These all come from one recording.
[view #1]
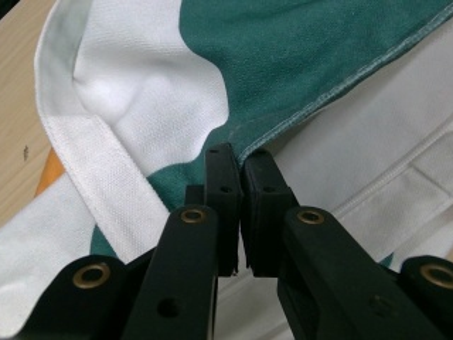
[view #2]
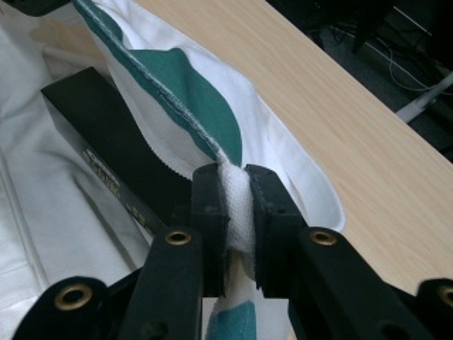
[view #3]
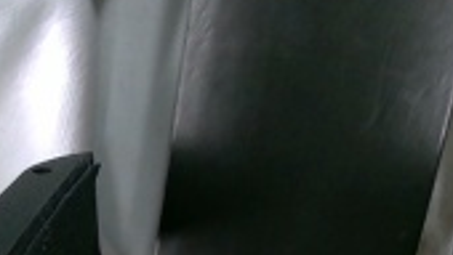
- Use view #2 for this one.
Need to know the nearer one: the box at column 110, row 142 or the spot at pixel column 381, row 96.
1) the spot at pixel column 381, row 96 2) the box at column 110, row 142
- 2)
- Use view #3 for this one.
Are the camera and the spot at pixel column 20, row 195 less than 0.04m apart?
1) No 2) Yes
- 1)
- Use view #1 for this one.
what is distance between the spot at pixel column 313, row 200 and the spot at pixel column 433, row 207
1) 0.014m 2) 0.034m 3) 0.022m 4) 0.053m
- 4)
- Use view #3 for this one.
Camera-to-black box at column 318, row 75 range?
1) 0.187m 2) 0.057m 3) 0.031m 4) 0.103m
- 4)
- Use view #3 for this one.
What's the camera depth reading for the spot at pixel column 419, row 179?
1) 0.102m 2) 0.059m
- 1)
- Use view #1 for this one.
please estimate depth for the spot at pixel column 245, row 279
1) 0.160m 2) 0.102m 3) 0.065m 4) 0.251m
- 1)
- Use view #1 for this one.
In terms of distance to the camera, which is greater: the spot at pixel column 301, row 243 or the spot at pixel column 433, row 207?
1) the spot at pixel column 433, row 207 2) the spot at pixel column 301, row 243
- 1)
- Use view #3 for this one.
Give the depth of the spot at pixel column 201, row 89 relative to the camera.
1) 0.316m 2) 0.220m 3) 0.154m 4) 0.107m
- 4)
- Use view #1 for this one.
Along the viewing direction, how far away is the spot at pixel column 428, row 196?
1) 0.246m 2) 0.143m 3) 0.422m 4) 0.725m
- 2)
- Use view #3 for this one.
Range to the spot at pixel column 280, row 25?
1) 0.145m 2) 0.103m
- 2)
